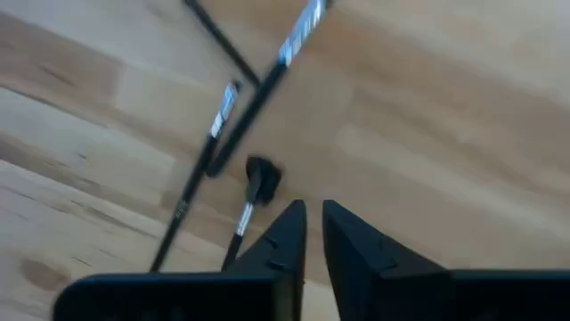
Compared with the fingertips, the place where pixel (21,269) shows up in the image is lower.
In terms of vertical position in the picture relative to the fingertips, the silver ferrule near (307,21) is further up.
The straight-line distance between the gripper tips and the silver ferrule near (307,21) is 11.6 centimetres.
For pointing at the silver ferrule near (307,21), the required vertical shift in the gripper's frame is up.
